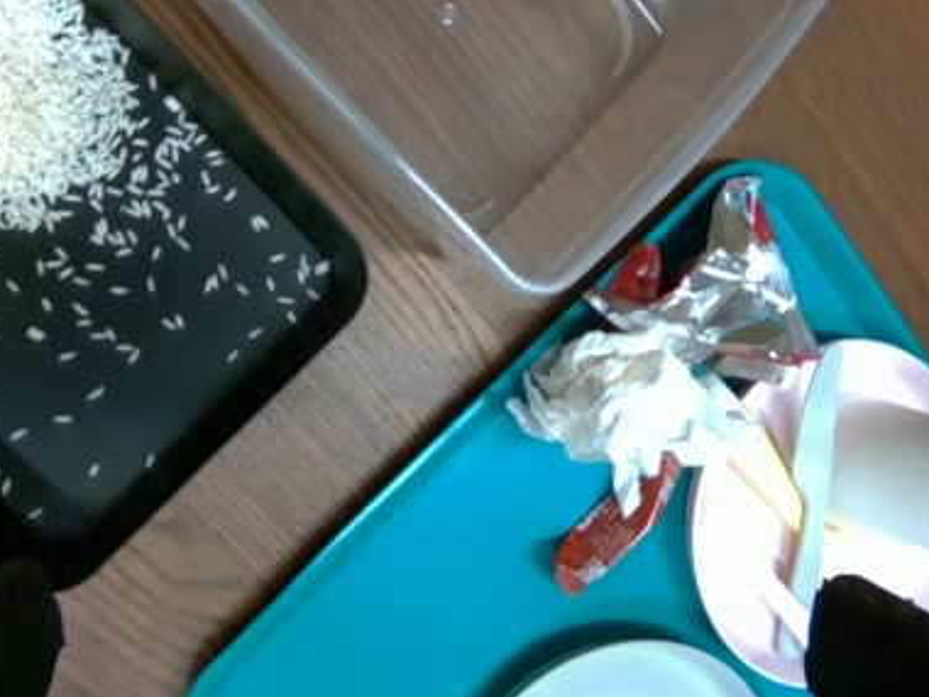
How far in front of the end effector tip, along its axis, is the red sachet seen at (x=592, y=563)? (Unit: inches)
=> 8.7 in
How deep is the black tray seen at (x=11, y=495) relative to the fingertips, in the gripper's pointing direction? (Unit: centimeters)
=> 18.9 cm
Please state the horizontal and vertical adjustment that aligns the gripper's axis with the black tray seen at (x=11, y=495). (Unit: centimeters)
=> left 17.4 cm / down 13.5 cm
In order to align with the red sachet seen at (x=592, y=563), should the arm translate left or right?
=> right
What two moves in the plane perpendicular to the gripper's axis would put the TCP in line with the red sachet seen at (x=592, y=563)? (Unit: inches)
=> right 3.0 in / down 7.8 in
